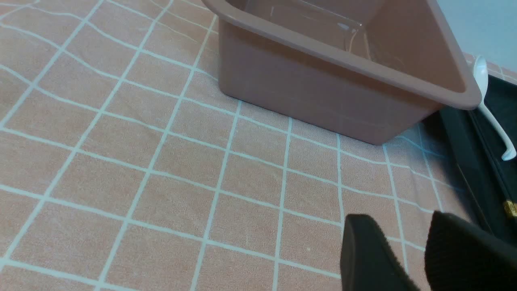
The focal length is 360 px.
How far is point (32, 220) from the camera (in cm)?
19.7
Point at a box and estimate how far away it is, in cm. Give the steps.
Position in the image: (307, 93)
Endpoints: (219, 72), (471, 72)
Size in the image = 471 - 219 = 252 px
Actual size ≈ 20.7 cm
Depth = focal length * actual size / size in the image = 360 * 20.7 / 252 = 29.6 cm
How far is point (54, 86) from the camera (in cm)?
26.0
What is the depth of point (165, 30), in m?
0.35
